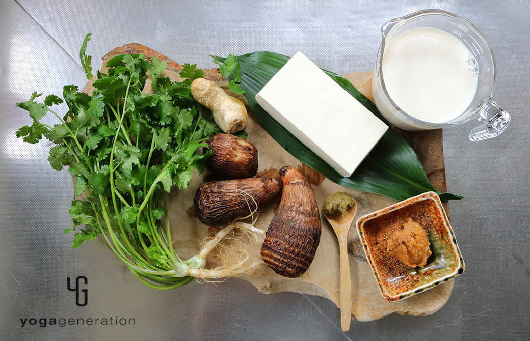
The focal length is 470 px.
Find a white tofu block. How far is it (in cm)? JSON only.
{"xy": [321, 114], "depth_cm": 47.3}
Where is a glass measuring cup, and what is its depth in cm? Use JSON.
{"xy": [484, 76], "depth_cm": 46.4}
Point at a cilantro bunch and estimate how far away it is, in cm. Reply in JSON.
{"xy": [129, 158], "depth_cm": 44.3}
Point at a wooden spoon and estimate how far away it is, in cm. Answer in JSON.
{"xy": [345, 265], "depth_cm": 47.3}
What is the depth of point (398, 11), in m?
0.577
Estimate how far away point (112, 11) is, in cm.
57.6
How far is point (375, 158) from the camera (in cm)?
49.1
